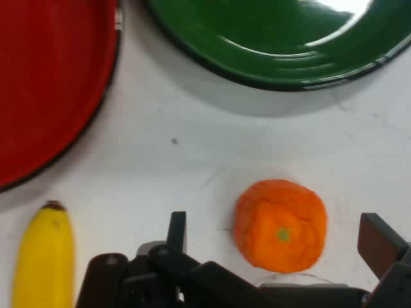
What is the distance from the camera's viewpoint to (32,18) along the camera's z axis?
29.2 centimetres

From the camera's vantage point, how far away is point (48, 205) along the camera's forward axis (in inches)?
11.04

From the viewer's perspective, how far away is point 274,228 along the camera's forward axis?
23.7 centimetres

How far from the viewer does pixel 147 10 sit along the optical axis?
0.27 meters

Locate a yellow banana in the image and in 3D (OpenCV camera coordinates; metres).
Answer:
(43, 256), at (-0.105, 0.067, 0.255)

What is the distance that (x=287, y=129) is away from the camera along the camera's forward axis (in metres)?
0.28

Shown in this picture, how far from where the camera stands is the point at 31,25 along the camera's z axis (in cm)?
29.2

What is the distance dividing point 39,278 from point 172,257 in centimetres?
16.8

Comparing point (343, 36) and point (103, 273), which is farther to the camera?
point (343, 36)

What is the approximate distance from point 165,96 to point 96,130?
0.06 m

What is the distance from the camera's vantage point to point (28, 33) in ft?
0.96

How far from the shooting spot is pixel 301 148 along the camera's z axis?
28.5 cm

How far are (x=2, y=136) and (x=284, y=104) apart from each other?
208 mm

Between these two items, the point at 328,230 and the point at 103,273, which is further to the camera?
the point at 328,230

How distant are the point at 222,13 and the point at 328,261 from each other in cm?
19.7

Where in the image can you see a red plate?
(44, 83)

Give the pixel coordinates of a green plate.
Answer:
[282, 44]

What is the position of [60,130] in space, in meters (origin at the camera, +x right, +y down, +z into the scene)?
(-0.105, -0.017, 0.282)

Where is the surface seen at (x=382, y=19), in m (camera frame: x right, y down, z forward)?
(0.126, -0.096, 0.280)

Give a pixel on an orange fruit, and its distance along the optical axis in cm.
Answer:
(280, 225), 23.7 cm
